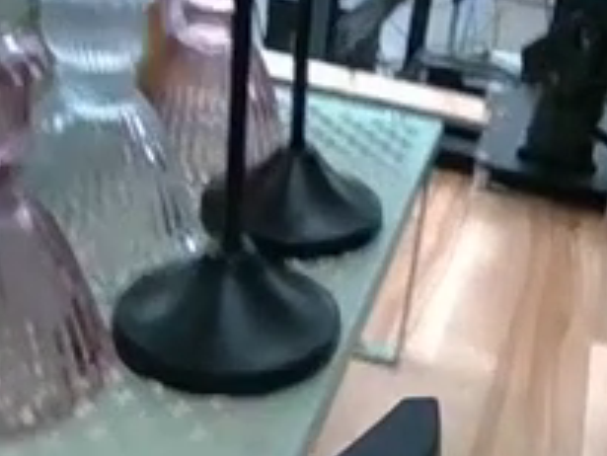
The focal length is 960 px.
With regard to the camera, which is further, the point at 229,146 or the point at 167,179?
the point at 167,179

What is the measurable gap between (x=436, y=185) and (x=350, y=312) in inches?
17.68

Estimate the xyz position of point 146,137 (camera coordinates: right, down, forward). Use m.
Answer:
(-0.052, -0.030, 0.343)

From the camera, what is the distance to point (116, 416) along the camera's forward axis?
10.53 inches

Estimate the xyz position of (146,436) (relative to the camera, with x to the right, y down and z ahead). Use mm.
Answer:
(-41, 56, 261)

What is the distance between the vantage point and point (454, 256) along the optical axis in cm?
66.0

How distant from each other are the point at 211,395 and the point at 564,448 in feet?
0.88

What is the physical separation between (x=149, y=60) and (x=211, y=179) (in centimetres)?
6.0

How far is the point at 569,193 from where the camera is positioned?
749mm

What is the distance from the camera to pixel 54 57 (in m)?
0.32

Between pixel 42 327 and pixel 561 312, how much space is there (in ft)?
1.35

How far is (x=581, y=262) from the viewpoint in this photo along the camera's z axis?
668mm

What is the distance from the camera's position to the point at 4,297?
258 mm

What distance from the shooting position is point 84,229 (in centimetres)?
33.0

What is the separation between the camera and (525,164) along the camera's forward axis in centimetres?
76.2

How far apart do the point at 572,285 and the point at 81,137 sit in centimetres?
40.4

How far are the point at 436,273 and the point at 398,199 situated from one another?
23.7 cm

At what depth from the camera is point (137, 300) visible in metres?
0.30

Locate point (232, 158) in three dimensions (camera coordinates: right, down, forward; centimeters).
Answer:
(-1.9, -1.9, 27.9)
